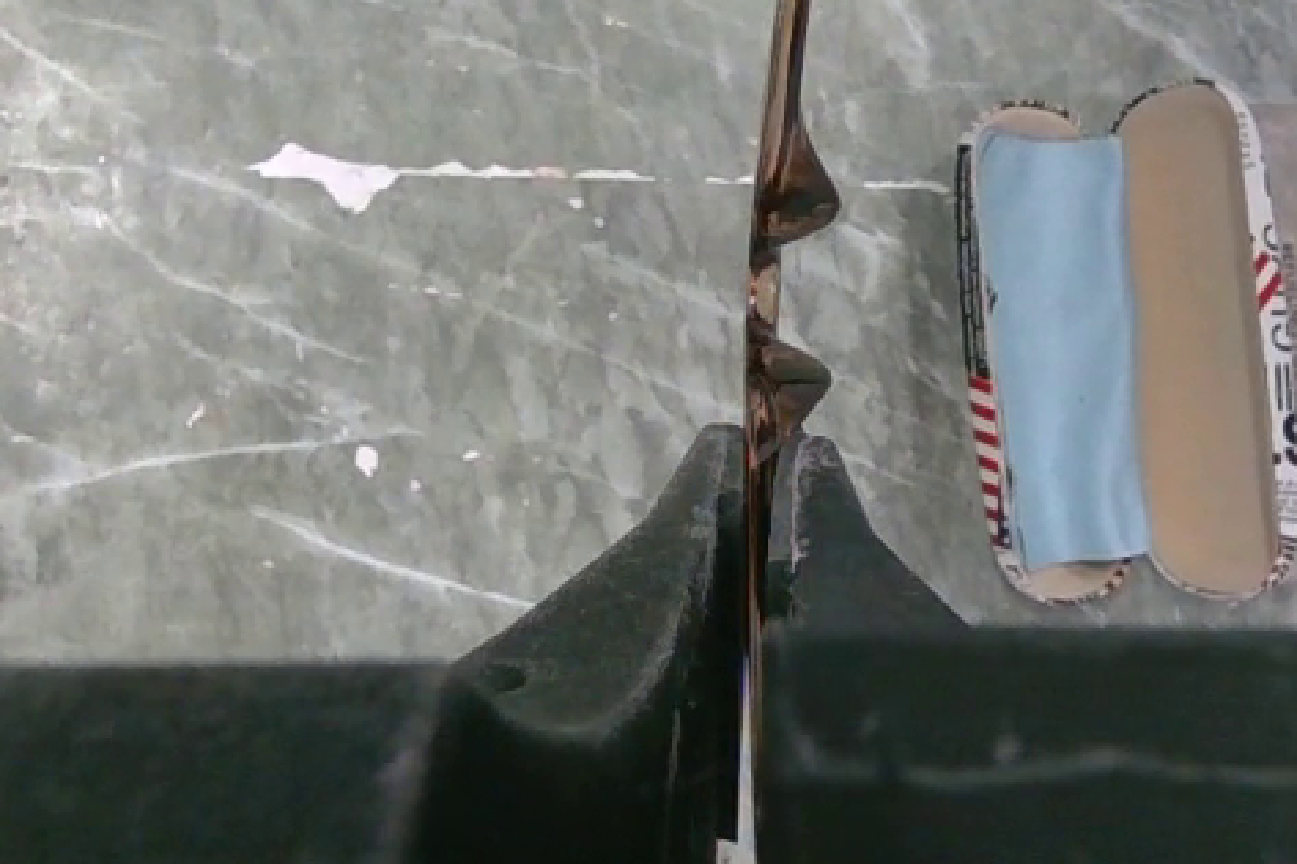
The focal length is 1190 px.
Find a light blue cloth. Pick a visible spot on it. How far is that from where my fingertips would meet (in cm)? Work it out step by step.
Where the fingertips would meet: pixel (776, 465), depth: about 14.9 cm
Light blue cloth: pixel (1054, 250), depth: about 39.3 cm
Forward = object depth - fingertip depth = 39.3 - 14.9 = 24.4 cm
Right of the fingertips: about 8.2 cm
Down from the fingertips: about -4.0 cm
Distance = sqrt(forward^2 + right^2 + down^2) = sqrt(24.4^2 + 8.2^2 + (-4.0)^2) = 26.0 cm
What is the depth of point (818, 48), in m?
0.39
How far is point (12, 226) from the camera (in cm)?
32.0
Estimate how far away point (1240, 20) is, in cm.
44.5
